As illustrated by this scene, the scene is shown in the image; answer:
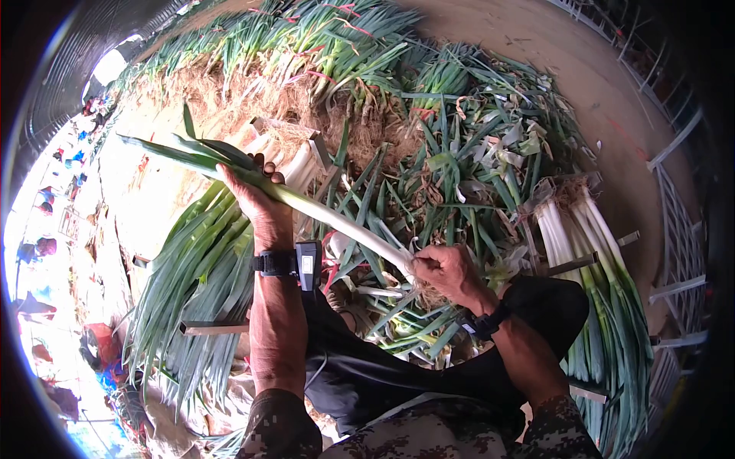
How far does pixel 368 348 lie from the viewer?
0.441 metres

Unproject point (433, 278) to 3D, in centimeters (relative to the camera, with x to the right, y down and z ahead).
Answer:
(10.2, 7.5, 33.2)

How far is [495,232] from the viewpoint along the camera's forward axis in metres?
0.746

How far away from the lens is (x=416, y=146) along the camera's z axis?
920 millimetres

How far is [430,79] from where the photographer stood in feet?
3.183

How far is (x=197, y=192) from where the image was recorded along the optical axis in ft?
3.547

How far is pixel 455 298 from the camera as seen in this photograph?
316mm

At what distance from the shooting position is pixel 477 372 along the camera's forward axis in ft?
1.218

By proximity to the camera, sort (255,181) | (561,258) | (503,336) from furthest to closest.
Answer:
(561,258) → (255,181) → (503,336)

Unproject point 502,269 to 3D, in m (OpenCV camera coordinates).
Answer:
(0.449, 0.135, 0.663)

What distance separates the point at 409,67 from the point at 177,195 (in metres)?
1.560

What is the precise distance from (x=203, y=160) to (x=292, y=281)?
263 mm

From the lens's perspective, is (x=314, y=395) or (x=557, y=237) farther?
(x=557, y=237)

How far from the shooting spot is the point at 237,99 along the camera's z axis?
44.40 inches

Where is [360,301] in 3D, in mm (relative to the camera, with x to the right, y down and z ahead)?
(-12, 256, 797)

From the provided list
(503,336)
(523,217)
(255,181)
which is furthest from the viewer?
(523,217)

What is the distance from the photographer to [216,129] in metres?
1.212

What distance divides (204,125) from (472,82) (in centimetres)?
176.5

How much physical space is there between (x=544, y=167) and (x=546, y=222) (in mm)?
400

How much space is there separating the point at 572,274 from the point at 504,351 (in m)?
0.415

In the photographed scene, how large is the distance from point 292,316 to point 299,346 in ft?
0.156

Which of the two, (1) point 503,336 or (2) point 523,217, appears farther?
(2) point 523,217

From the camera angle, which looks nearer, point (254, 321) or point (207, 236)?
point (254, 321)
